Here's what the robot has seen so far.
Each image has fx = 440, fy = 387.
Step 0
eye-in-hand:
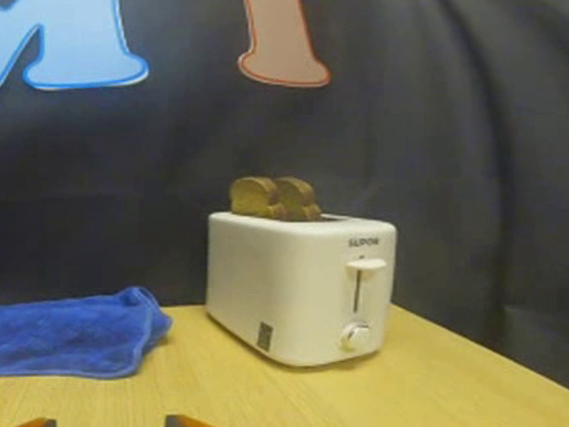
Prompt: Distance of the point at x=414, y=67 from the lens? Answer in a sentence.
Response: That's 25 inches.

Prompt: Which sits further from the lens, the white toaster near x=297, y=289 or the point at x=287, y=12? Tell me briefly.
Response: Farther: the point at x=287, y=12

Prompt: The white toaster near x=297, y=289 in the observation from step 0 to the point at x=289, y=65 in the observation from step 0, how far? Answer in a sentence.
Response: They're about 15 inches apart.

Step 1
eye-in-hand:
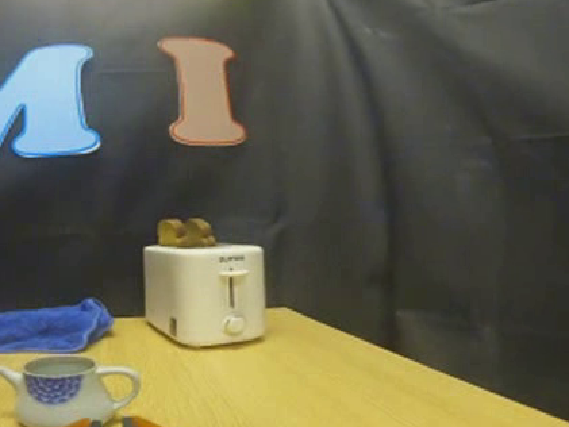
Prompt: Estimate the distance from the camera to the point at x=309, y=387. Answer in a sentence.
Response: It's roughly 16 inches from the lens.

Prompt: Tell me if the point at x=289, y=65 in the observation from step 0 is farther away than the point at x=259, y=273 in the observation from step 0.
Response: Yes.

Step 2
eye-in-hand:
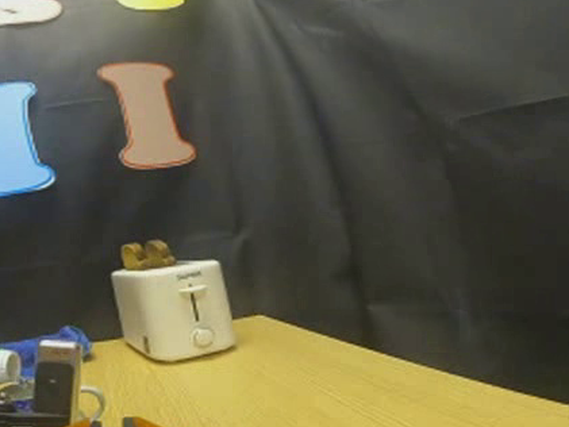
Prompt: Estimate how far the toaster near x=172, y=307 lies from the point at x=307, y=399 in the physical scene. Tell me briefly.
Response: Close to 10 inches.

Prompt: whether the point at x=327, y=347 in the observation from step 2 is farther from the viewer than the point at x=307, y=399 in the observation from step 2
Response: Yes.

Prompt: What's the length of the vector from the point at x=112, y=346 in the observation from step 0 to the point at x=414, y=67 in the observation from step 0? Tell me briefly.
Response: About 25 inches, straight-line.

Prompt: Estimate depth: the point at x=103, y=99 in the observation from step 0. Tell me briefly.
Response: Somewhere near 19 inches.

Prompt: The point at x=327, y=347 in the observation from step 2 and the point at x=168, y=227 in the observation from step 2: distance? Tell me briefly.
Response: About 16 inches apart.

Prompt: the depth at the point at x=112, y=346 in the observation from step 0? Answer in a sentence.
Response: Its depth is about 14 inches.

